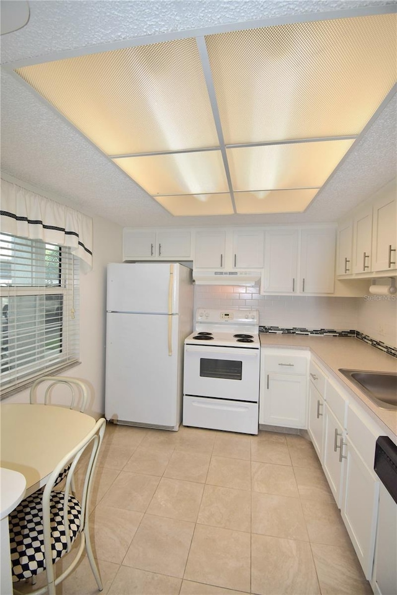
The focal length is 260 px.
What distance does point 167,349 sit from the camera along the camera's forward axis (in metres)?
2.65

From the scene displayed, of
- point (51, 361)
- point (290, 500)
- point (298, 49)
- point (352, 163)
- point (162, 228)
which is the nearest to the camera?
point (298, 49)

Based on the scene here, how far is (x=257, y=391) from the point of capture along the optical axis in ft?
8.70

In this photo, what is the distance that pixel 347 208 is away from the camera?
231 cm

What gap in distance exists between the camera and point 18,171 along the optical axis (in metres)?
1.71

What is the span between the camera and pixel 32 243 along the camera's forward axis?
2.00 meters

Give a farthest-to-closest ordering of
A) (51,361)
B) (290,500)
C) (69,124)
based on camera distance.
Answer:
(51,361), (290,500), (69,124)

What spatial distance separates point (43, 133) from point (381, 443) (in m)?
2.09

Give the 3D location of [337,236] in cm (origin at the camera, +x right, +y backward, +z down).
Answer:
(148, -278, -65)

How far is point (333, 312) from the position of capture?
309 cm

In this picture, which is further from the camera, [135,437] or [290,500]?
[135,437]

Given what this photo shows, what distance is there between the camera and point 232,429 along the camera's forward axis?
267 cm

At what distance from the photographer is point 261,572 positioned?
4.50ft

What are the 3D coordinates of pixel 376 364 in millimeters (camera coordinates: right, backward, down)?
(1337, -1973, 502)

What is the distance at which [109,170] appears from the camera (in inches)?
65.4

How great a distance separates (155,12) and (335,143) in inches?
39.8

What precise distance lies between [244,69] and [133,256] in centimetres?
251

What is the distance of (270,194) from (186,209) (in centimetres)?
81

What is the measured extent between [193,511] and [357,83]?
2436mm

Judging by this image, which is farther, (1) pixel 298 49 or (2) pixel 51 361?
(2) pixel 51 361

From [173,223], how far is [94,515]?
8.58ft

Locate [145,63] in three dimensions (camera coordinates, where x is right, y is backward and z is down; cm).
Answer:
(-19, -92, -82)

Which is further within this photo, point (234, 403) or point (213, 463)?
point (234, 403)
